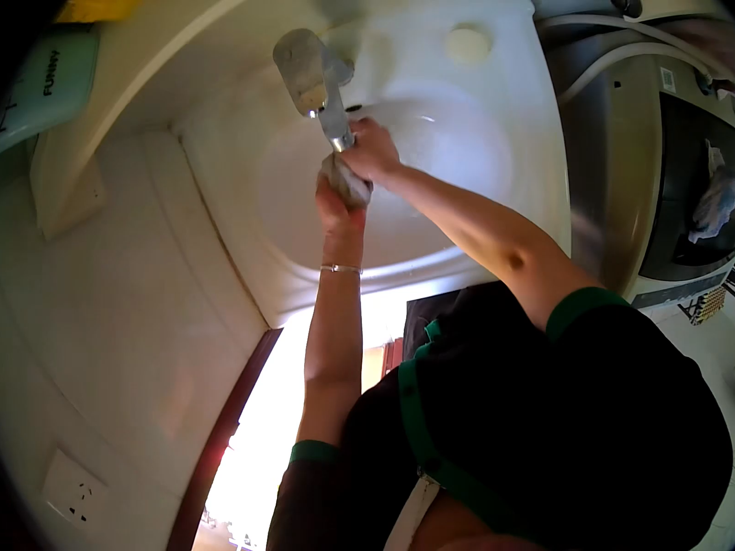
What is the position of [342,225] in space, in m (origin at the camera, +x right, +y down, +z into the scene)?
(-0.036, -0.071, 0.399)

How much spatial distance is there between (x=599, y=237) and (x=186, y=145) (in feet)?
2.535

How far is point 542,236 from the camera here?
0.805 ft

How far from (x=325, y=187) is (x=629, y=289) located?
21.50 inches

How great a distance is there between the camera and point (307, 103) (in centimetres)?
19.6

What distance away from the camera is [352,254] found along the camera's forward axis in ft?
1.327

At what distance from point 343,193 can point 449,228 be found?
0.554ft

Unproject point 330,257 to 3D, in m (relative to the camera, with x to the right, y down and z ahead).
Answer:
(-0.053, -0.026, 0.400)

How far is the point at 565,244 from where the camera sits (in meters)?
0.389

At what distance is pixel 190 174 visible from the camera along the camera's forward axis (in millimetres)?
408

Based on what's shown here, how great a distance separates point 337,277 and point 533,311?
25.7 cm

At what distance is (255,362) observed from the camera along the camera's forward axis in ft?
1.620

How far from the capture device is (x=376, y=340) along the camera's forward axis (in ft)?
5.531

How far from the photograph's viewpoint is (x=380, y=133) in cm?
39.0

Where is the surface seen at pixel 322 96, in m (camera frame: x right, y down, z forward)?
(-0.039, -0.144, 0.193)

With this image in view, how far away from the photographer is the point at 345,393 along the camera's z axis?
1.083ft
